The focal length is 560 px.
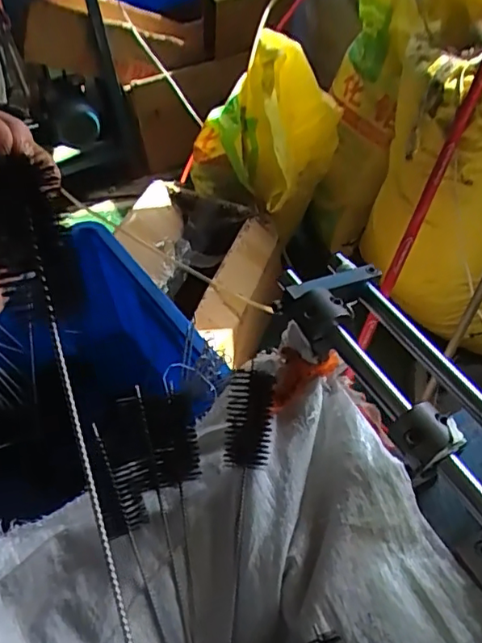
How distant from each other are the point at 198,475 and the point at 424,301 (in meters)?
0.964

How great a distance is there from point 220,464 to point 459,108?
33.53 inches

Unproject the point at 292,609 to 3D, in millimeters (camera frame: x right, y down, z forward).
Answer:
(37, 205, 399)

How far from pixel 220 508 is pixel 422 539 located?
15.3 cm

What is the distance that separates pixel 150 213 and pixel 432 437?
1.119 m

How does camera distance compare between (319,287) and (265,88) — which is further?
(265,88)

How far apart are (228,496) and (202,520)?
0.029 m

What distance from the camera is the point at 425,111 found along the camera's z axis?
1.060 m

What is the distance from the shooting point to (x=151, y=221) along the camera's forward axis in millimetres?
1386

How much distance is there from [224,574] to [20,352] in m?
0.538

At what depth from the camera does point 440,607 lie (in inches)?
15.44

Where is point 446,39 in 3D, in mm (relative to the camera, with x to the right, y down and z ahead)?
(417, -570, 1153)

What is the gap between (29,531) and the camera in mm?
510

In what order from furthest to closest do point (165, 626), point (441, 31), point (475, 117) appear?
point (441, 31) > point (475, 117) > point (165, 626)

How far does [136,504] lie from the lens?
0.429 meters

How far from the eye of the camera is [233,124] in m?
1.459

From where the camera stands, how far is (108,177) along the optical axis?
1.919m

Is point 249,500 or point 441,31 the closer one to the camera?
point 249,500

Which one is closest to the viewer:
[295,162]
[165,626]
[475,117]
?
[165,626]

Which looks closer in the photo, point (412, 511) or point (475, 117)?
point (412, 511)

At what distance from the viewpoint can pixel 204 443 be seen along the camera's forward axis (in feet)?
1.622

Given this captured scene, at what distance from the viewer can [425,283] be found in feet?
4.118

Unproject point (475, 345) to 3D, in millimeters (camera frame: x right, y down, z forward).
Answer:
(513, 52, 1232)
